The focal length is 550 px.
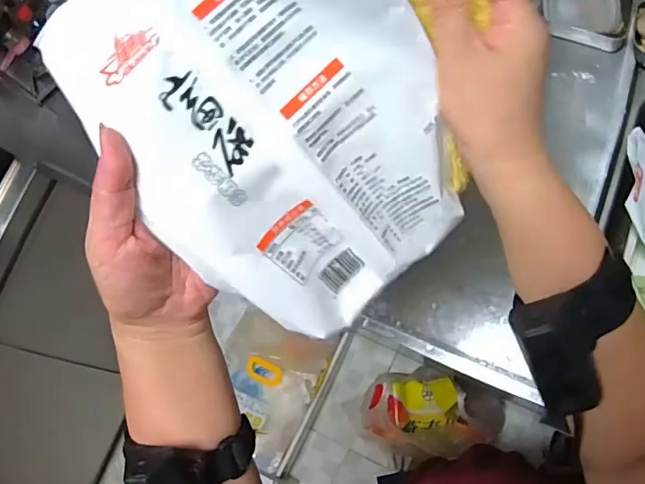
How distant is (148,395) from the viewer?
30.0 cm

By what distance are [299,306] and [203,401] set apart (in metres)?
0.079

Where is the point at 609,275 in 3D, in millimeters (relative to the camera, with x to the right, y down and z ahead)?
(158, 19, 274)

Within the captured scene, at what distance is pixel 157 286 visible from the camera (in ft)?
0.893

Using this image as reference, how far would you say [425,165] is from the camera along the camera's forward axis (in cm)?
30.8

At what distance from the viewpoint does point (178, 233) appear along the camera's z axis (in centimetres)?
27.2

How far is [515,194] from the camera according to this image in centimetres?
26.7

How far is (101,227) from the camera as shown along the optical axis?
0.809 ft

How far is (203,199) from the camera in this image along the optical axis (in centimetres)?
26.4

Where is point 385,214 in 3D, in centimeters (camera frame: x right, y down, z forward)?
(3.7, -1.6, 31.8)

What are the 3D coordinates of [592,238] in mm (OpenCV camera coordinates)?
(148, -2, 275)

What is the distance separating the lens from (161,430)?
301mm

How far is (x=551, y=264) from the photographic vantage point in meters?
0.271
